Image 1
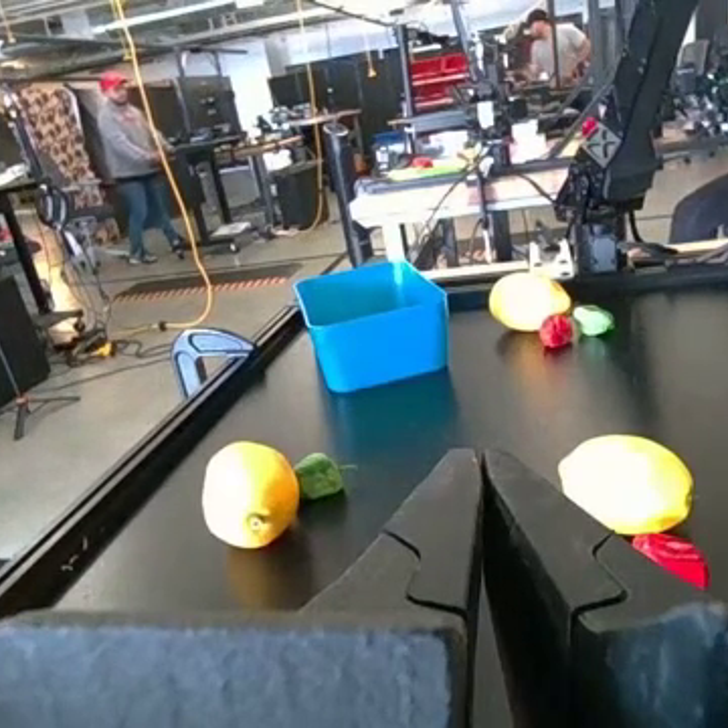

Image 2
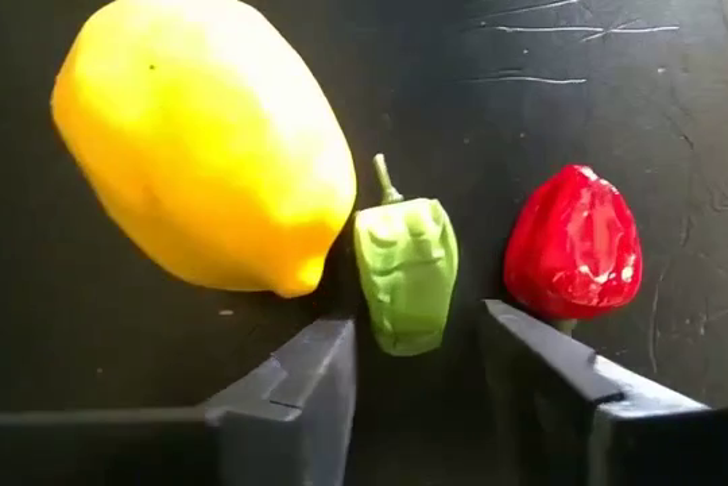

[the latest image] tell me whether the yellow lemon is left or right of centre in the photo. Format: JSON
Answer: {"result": "left"}
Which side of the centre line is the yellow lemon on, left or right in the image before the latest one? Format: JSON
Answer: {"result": "left"}
